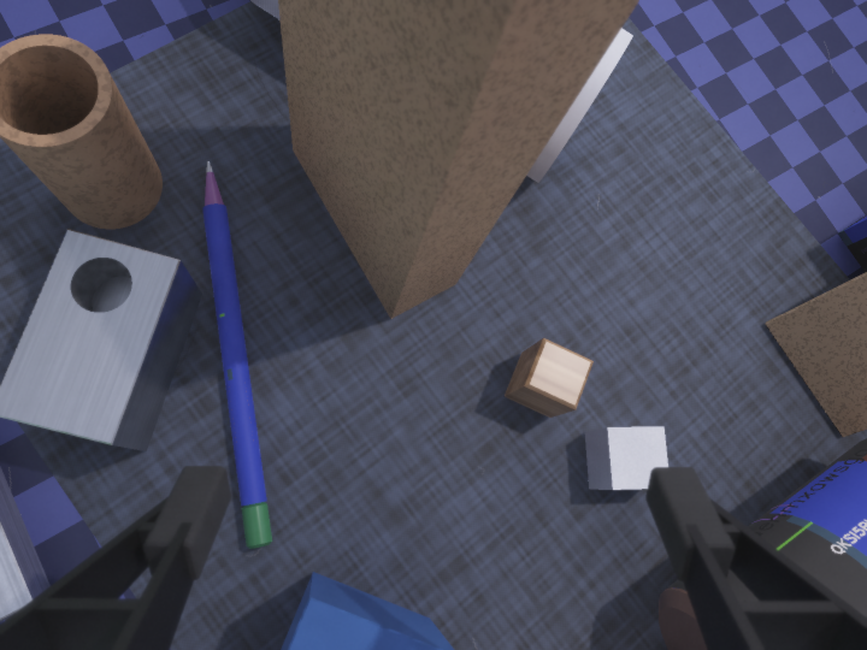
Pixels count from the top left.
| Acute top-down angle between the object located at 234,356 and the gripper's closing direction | 79° |
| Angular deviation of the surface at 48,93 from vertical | 0° |
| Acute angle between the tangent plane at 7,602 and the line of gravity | 90° |
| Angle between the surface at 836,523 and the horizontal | 59° |
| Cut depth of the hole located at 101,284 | 2 cm |
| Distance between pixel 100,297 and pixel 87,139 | 6 cm |
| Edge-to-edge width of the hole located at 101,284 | 2 cm |
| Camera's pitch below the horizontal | 74° |
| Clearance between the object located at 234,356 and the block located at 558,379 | 10 cm |
